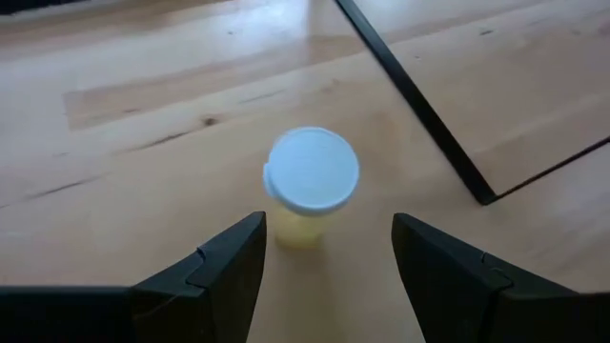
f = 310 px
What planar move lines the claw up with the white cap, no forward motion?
0.9 centimetres to the left and 2.6 centimetres up
